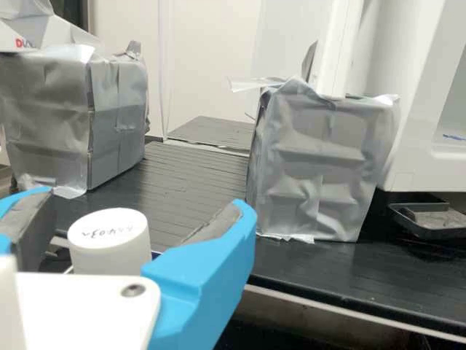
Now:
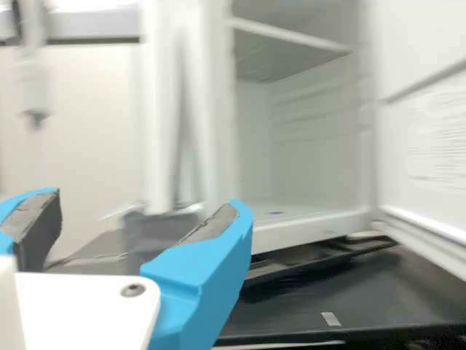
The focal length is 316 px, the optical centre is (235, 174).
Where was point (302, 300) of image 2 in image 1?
out of view
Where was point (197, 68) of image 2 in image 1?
out of view
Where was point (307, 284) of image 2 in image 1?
out of view
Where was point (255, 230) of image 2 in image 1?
[456, 157]
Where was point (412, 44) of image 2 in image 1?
out of view
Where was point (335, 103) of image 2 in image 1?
out of view
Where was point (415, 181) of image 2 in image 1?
out of view
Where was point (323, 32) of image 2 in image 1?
out of view
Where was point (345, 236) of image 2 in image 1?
out of view
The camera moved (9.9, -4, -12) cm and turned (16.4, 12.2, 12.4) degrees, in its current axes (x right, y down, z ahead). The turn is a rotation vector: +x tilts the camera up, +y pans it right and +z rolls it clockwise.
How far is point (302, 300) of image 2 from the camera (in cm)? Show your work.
Match in image 1: out of view, so can't triangulate
Depth by eye ≈ 37.3 cm
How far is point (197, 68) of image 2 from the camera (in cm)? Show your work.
Match in image 1: out of view, so can't triangulate
Depth by eye ≈ 38.7 cm
